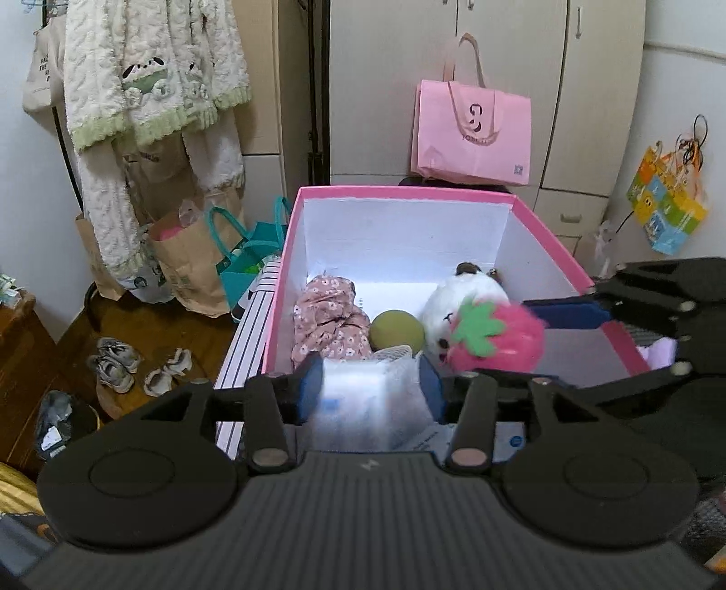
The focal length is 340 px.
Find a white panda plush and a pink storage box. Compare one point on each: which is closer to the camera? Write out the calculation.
White panda plush: pixel (470, 281), depth ~ 25.2 cm
Pink storage box: pixel (397, 240), depth ~ 32.0 cm
Compare the depths: 25.2 < 32.0
Closer: white panda plush
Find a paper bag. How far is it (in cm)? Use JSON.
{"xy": [109, 289], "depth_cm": 101.8}
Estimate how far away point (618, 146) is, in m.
0.893
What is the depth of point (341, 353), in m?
0.226
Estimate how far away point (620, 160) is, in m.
0.928
